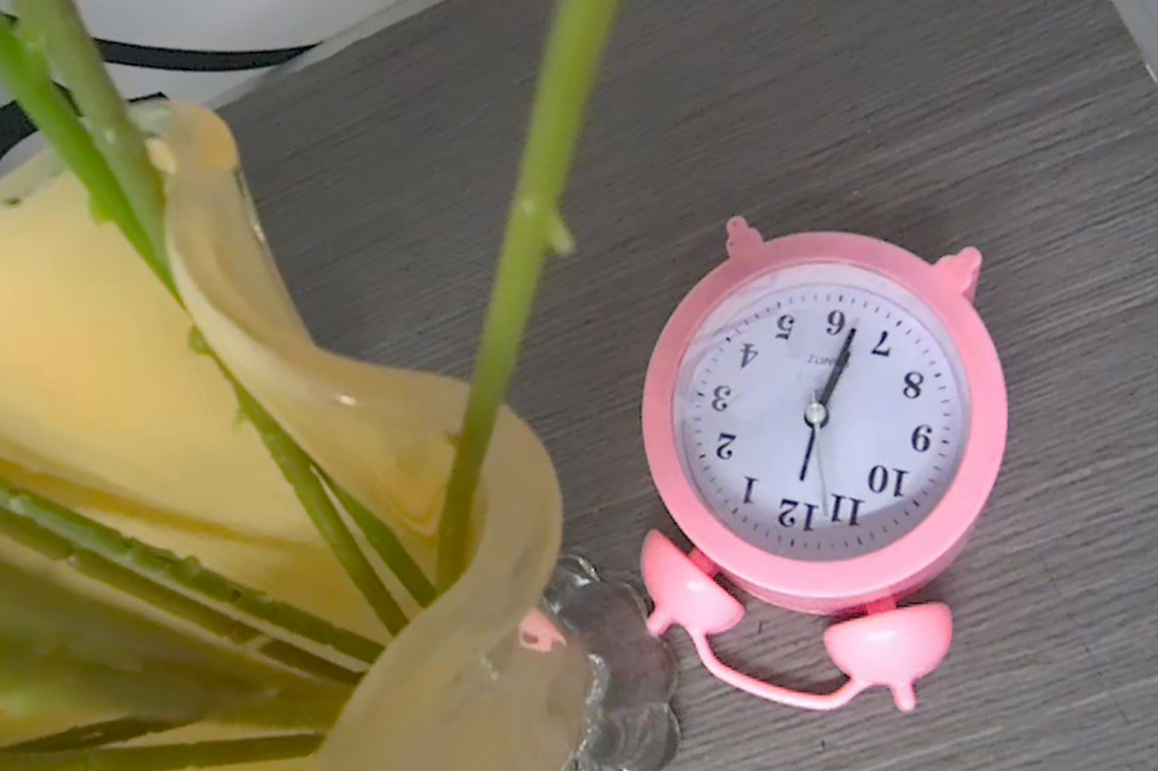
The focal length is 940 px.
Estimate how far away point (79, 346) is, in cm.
15.0
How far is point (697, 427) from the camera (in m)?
0.301
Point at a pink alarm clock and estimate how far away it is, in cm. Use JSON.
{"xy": [820, 371], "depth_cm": 29.4}
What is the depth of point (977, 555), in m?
0.291
